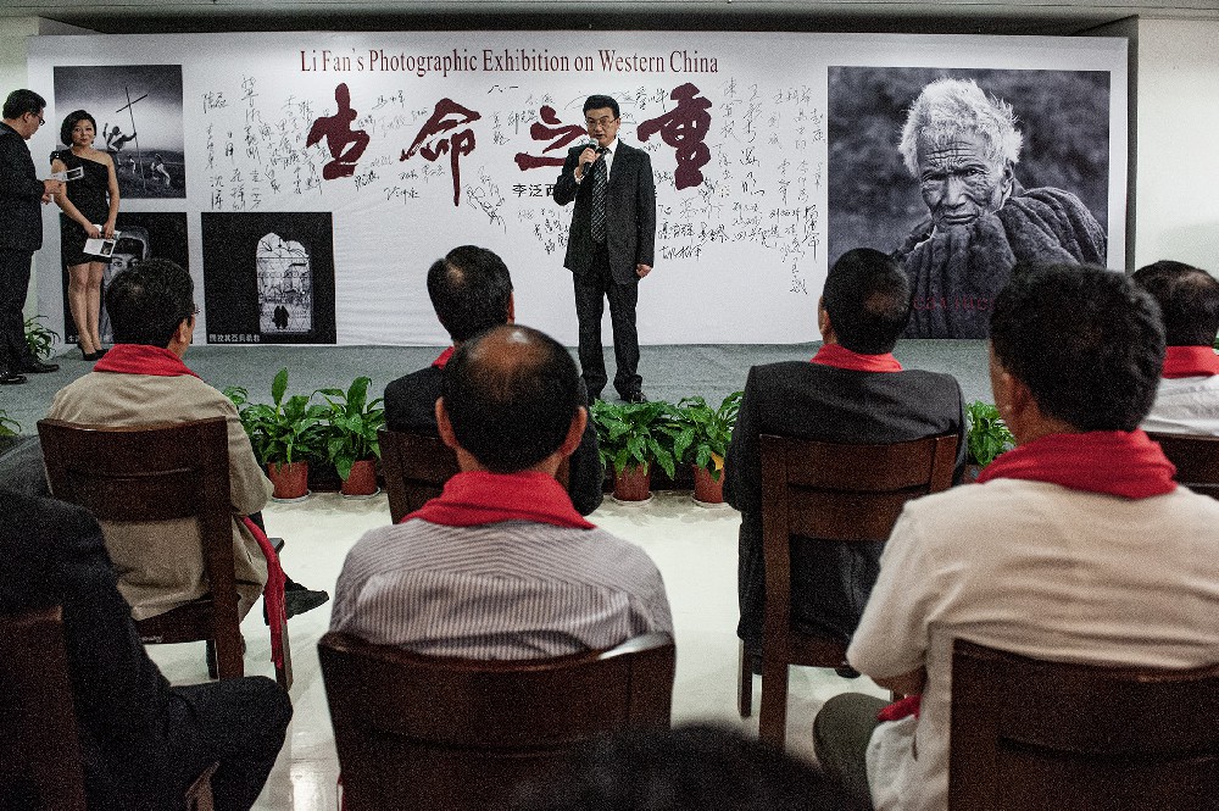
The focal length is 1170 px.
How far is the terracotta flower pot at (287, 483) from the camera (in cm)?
401.6
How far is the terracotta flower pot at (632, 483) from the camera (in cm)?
399.2
